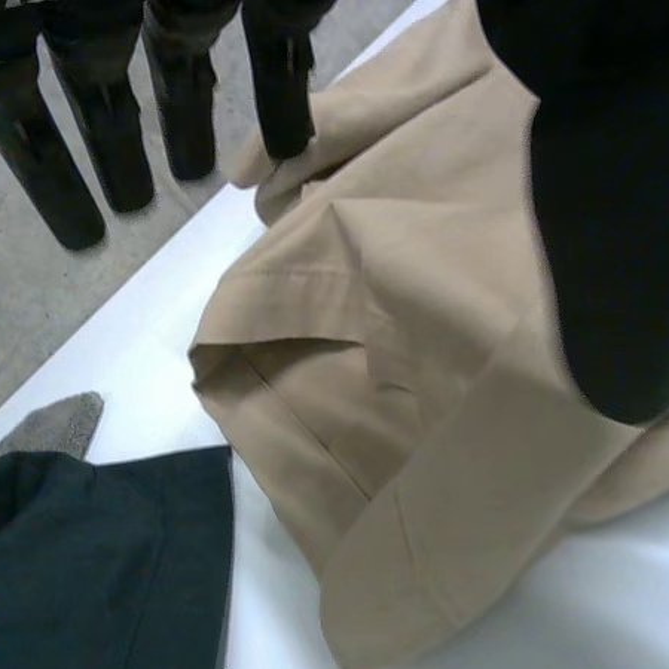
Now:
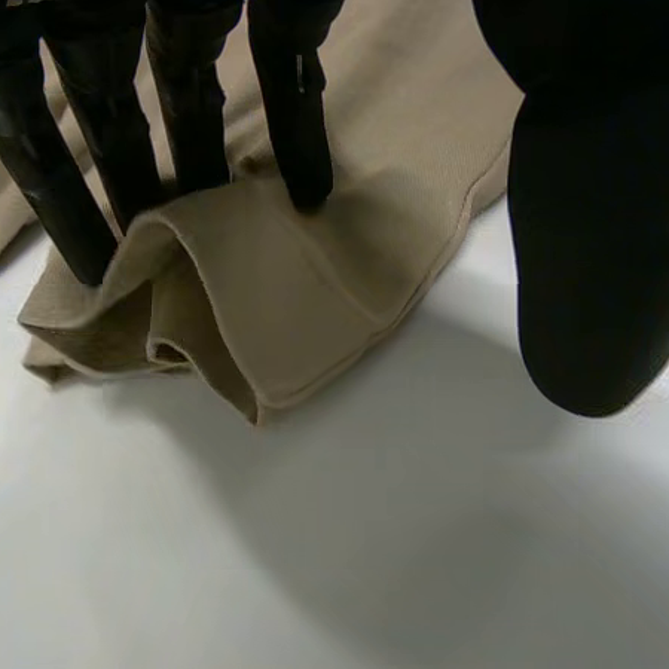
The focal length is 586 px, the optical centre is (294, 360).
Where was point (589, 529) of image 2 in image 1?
out of view
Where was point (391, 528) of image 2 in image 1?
out of view
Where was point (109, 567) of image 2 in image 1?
out of view
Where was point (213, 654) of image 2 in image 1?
out of view
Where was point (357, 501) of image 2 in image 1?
out of view
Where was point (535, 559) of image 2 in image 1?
out of view
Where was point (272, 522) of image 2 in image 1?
out of view
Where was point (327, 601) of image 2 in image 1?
out of view
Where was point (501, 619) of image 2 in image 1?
out of view
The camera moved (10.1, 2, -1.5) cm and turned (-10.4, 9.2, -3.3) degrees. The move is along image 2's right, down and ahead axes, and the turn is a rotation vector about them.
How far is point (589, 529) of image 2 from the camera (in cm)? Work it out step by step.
Match in image 1: out of view, so can't triangulate
Depth ~ 12.1 cm
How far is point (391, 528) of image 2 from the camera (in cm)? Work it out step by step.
Match in image 1: out of view, so can't triangulate
Depth ~ 13.5 cm
